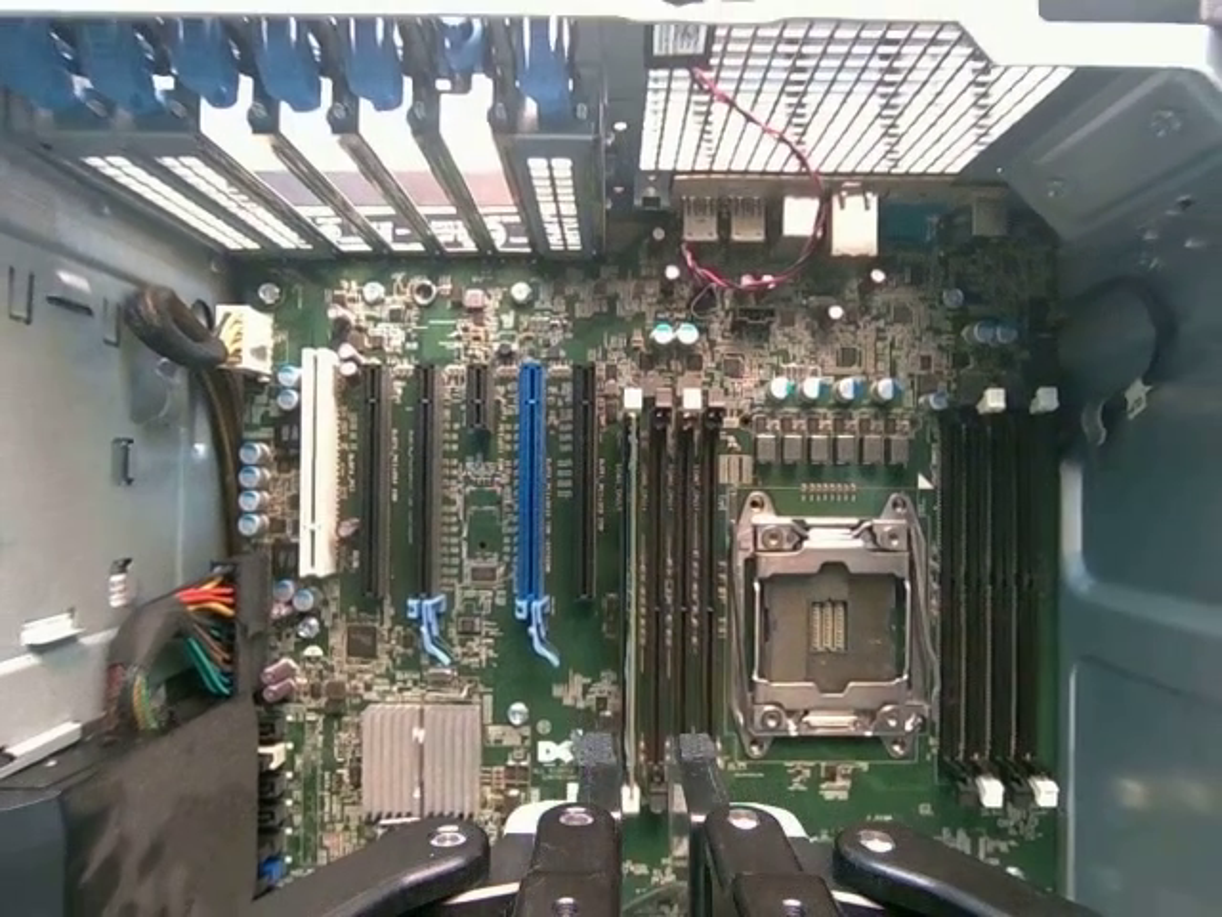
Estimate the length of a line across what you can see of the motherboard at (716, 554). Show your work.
Actual size ≈ 30.8 cm
Endpoints: (274, 564), (1055, 547)
Size in the image = √((1055 - 274)² + (564 - 547)²) = 781 px
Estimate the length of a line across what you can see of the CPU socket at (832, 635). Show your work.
Actual size ≈ 8.4 cm
Endpoints: (832, 518), (832, 736)
Size in the image = 736 - 518 = 218 px
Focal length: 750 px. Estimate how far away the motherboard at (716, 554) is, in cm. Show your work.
Distance from the camera = focal length × actual size / size in the image = 750 × 30.8 / 781 = 29.6 cm
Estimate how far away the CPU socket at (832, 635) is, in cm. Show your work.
Distance from the camera = focal length × actual size / size in the image = 750 × 8.4 / 218 = 28.9 cm
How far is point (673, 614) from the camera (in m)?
0.293
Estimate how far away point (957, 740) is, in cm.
29.1
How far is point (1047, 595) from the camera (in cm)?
29.6
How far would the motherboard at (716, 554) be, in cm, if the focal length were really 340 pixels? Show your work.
Distance from the camera = focal length × actual size / size in the image = 340 × 30.8 / 781 = 13.4 cm
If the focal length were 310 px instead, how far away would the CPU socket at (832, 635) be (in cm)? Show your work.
Distance from the camera = focal length × actual size / size in the image = 310 × 8.4 / 218 = 11.9 cm
